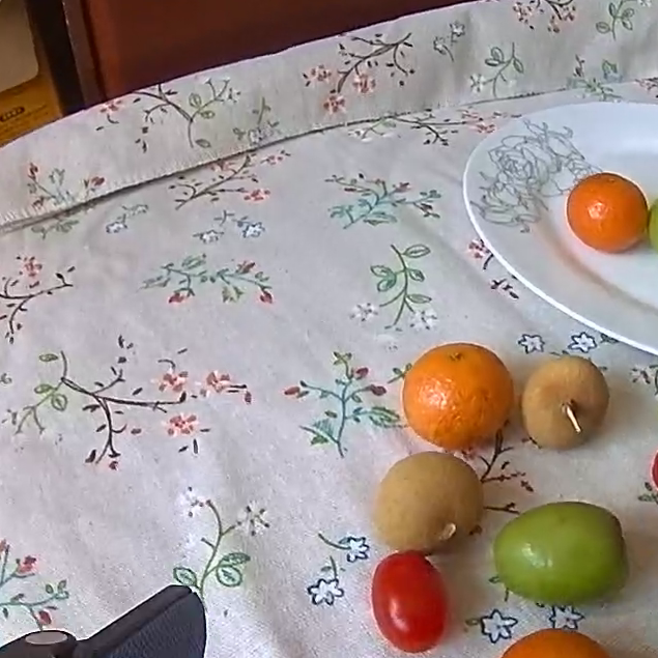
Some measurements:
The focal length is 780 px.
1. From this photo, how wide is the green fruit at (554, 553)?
I'd say 34mm.
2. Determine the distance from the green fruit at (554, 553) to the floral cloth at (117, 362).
I get 169mm.
